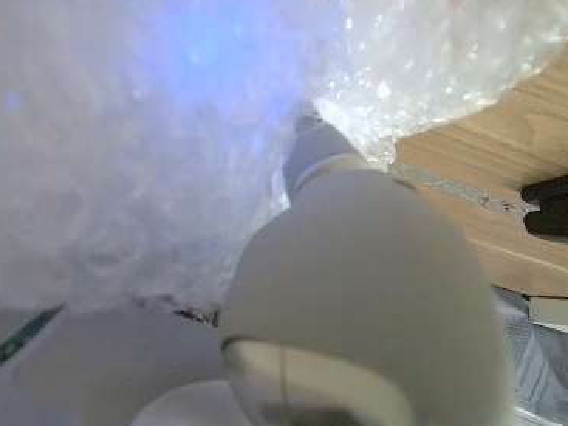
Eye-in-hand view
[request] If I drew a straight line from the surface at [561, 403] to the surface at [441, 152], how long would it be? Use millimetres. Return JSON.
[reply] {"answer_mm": 666}
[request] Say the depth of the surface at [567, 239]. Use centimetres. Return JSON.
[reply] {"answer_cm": 29.1}
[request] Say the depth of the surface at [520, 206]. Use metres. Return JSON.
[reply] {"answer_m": 0.363}
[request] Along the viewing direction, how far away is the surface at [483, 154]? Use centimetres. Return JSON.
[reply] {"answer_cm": 28.3}
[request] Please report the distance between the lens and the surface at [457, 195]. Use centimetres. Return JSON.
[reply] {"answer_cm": 36.2}
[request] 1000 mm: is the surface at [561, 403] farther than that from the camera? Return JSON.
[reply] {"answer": false}
